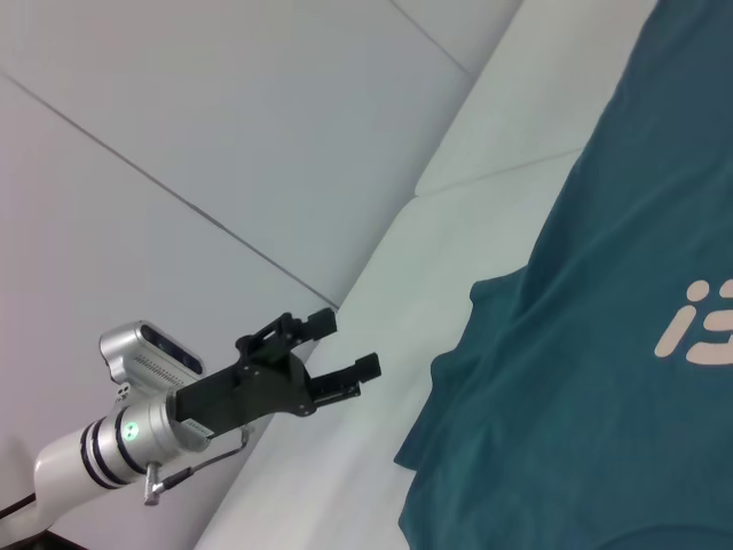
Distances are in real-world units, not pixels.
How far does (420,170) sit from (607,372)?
552 millimetres

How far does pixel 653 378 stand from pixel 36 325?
66.2cm

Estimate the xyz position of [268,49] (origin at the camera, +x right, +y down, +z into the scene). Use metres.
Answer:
(-0.126, -0.276, 0.844)

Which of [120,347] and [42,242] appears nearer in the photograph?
[120,347]

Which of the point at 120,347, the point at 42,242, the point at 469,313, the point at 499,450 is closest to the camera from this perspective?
the point at 499,450

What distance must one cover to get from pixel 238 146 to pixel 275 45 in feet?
0.43

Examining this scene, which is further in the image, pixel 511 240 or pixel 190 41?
pixel 190 41

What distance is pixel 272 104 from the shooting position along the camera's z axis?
0.85 meters

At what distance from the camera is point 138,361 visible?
20.88 inches

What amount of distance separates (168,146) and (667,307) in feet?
1.98

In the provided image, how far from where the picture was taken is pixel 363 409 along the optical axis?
658mm

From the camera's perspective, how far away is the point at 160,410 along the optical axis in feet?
1.63

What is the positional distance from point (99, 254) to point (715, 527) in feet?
2.27

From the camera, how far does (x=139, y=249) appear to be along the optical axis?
815mm

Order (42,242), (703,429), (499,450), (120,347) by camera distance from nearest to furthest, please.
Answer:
(703,429) < (499,450) < (120,347) < (42,242)

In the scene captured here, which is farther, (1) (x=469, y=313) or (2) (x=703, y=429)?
(1) (x=469, y=313)

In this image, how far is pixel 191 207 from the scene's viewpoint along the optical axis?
2.733 feet

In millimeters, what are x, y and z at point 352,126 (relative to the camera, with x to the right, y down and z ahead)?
(-27, -194, 890)

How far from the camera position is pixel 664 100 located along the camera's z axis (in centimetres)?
54.2

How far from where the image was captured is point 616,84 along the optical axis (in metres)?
0.62

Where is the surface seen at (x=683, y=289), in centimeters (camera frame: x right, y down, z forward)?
(18.1, 0.6, 40.8)

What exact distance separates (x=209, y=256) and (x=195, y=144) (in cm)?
13.3

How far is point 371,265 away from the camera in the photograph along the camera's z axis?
2.888 ft
